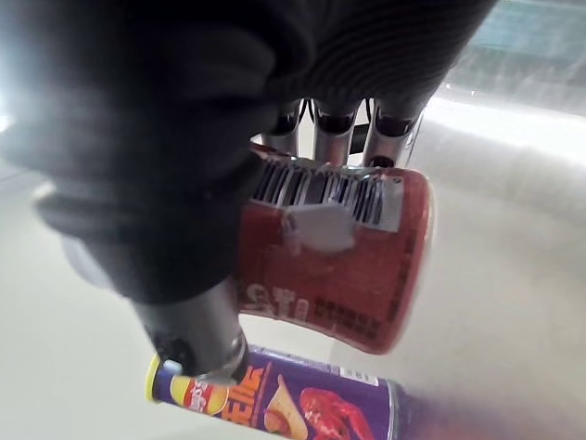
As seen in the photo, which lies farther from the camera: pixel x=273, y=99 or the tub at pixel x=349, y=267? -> the tub at pixel x=349, y=267
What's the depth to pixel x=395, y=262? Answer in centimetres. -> around 8.5 centimetres
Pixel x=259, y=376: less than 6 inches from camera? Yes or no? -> no
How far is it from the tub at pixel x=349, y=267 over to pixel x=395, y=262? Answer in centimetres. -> around 1.4 centimetres
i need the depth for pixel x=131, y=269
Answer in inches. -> around 2.4 inches
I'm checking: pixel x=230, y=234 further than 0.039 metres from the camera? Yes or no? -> yes
